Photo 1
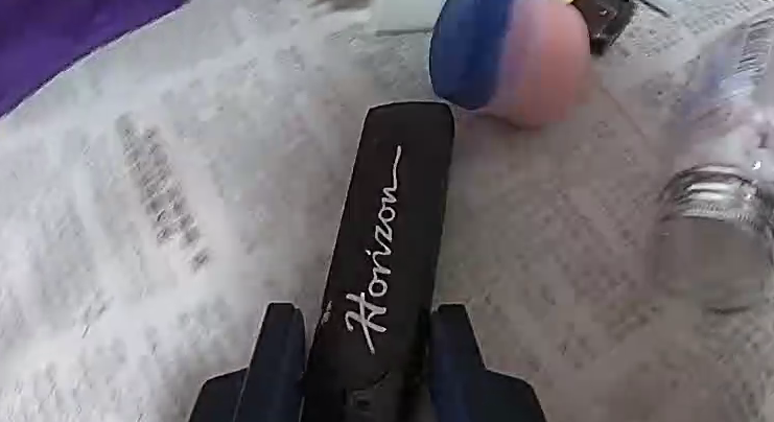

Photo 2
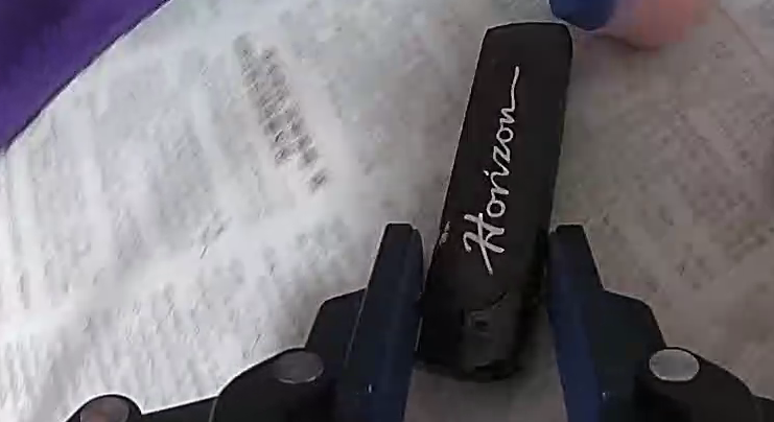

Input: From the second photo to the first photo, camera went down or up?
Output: up
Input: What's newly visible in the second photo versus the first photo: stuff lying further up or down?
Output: down
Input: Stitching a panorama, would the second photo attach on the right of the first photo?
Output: no
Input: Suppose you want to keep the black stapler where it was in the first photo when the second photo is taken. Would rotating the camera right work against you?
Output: no
